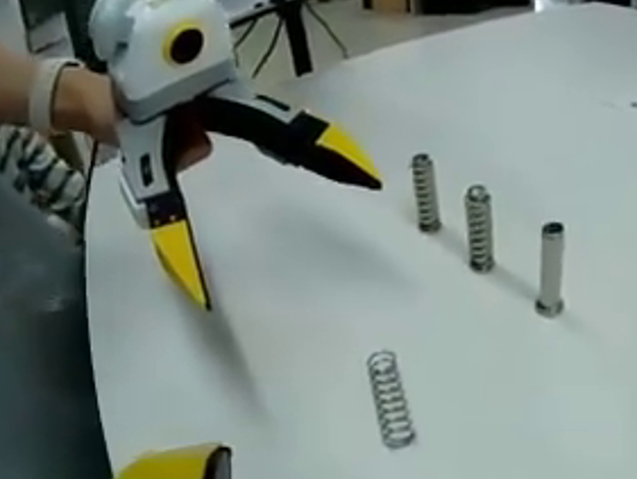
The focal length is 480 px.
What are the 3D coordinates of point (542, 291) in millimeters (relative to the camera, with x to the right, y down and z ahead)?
(123, 29, 243)

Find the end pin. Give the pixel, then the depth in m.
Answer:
[427,194], 0.320 m

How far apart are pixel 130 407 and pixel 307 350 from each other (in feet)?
0.408

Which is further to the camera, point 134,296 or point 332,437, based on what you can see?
point 134,296

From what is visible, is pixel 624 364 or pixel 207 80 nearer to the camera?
pixel 624 364

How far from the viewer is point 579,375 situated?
209mm

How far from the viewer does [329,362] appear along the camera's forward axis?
0.267 meters

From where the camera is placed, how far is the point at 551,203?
1.087 feet

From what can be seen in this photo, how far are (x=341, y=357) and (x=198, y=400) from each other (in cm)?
9.1

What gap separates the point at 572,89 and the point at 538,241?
0.321 metres

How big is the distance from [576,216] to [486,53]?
1.569 feet

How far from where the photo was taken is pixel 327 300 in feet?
1.016

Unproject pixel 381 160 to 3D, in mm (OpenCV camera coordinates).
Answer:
(59, -76, 453)

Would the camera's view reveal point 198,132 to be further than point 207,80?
Yes

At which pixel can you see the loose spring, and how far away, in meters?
(391, 398), 0.232 meters

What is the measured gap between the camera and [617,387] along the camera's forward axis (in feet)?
0.640

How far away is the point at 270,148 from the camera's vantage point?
0.307 meters

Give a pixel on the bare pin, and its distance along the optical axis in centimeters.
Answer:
(554, 271), 23.1 centimeters

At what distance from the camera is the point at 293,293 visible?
324 mm

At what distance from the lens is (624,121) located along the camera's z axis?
41.6 cm
